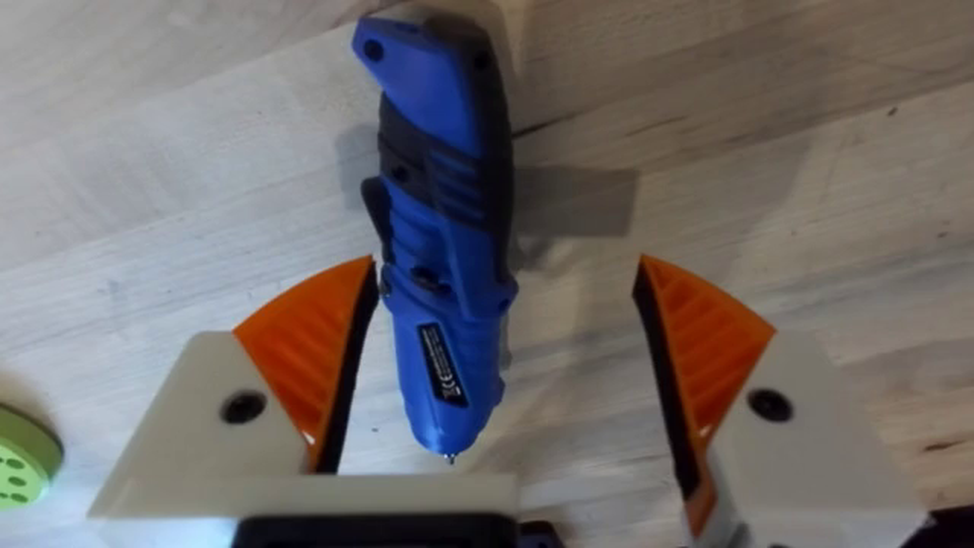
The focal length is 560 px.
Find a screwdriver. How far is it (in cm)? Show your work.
Location: (439, 229)
Opposite edges: (381, 238), (510, 230)
Size in pixels = √((510 - 381)² + (238 - 230)²) = 129 px
Real size ≈ 5.1 cm
Distance = focal length × real size / size in pixels = 560 × 5.1 / 129 = 22.1 cm
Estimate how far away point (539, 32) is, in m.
0.202
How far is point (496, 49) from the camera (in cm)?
20.5
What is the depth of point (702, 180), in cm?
23.7
